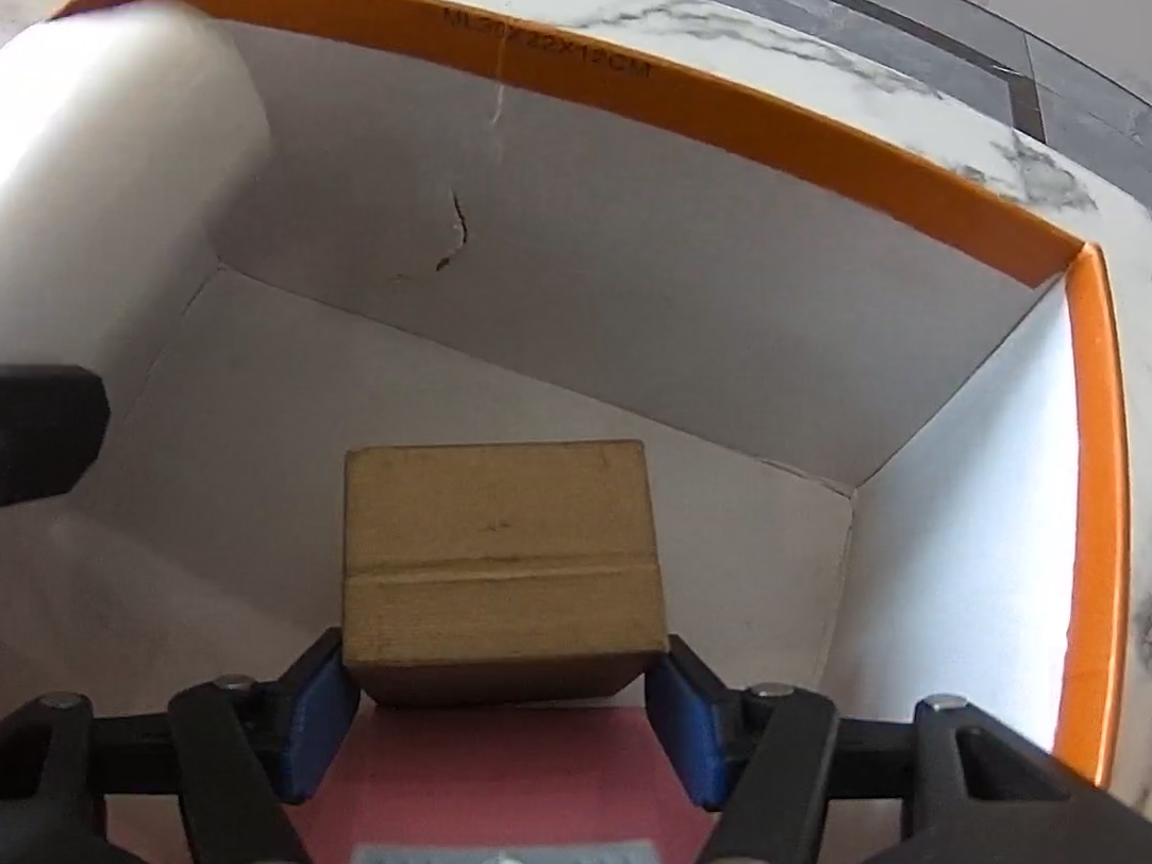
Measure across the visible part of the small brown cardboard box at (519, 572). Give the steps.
Actual size ≈ 4.6 cm
Opposite edges: (343, 578), (658, 569)
Size in pixels = √((658 - 343)² + (578 - 569)²) = 315 px
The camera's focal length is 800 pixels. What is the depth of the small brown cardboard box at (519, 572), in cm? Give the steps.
Depth = focal length × actual size / size in pixels = 800 × 4.6 / 315 = 11.7 cm
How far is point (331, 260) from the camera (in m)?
0.205
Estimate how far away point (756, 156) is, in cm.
13.0
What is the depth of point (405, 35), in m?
0.136
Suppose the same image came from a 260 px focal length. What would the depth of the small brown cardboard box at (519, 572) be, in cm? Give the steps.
Depth = focal length × actual size / size in pixels = 260 × 4.6 / 315 = 3.8 cm
